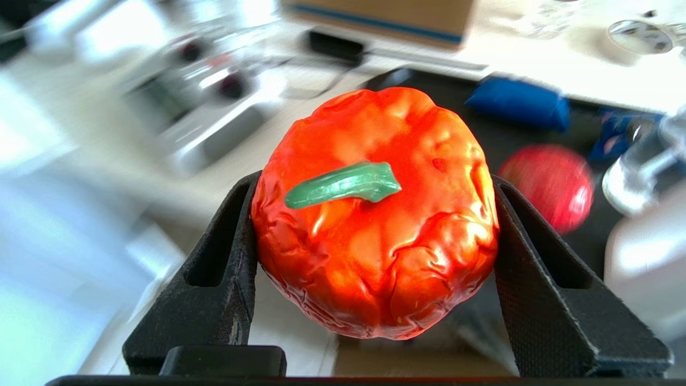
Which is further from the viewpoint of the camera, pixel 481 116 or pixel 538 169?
pixel 481 116

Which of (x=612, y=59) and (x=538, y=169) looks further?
(x=612, y=59)

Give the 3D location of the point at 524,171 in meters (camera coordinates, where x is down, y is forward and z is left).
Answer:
(-0.020, 0.319, -0.167)

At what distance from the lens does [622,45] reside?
526 mm

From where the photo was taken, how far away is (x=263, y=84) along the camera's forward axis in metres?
0.420

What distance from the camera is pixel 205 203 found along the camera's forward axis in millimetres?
390

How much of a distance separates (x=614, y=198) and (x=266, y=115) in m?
0.410

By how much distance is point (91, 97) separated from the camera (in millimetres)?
470

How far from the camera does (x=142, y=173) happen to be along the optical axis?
407 mm

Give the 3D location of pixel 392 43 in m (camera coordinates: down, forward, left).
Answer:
(-0.232, 0.535, -0.074)

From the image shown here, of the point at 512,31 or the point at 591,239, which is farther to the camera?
the point at 512,31

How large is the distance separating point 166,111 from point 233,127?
7.9 centimetres

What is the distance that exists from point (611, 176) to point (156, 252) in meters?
0.507

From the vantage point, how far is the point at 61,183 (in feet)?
0.825

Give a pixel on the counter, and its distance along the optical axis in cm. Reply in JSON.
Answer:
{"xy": [177, 177], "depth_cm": 40.6}

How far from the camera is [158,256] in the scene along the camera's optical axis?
1.239 ft

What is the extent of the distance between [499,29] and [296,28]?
1.089 ft

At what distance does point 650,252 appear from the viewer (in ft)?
1.010
